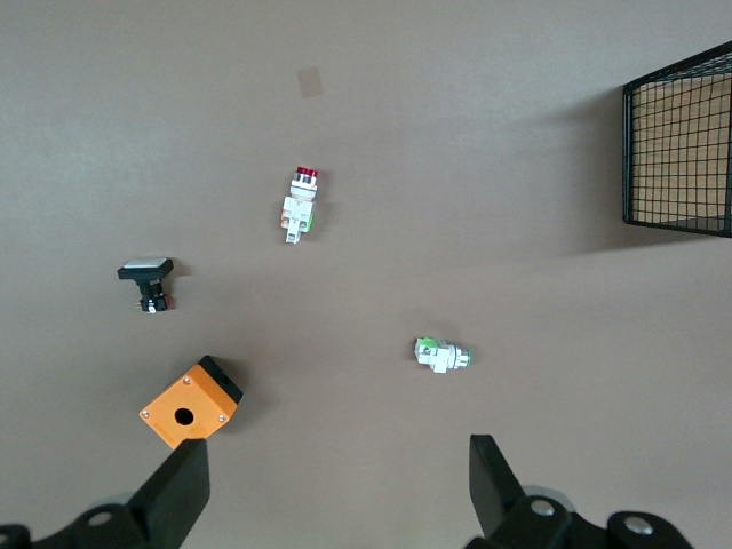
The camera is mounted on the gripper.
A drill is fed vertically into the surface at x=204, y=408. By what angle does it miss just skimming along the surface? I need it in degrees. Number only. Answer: 88
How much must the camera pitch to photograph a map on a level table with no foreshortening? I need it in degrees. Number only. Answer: 12
